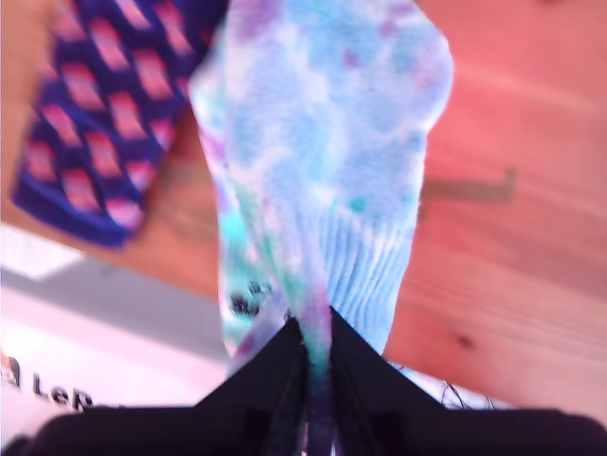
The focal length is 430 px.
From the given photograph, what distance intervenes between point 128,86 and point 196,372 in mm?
182

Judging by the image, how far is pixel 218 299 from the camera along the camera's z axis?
27.3 centimetres

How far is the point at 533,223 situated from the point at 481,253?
0.029 m

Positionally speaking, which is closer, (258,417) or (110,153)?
(258,417)

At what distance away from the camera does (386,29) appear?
0.573 ft

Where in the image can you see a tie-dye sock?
[322,171]

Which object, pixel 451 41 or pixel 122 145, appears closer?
pixel 451 41

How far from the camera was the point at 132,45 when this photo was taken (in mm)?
219

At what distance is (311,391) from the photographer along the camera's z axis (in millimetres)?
103

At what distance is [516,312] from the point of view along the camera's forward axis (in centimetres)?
23.9

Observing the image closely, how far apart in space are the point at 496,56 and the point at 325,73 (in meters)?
0.085

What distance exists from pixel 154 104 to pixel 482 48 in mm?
163

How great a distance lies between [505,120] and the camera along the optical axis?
20.6cm

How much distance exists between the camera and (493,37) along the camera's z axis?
0.196 meters

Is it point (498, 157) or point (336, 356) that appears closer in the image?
point (336, 356)

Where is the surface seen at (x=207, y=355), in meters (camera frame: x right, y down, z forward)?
(-0.068, 0.083, 0.287)

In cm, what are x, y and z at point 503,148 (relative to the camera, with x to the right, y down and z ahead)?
(9.4, -4.0, 21.1)

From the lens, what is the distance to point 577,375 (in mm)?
245
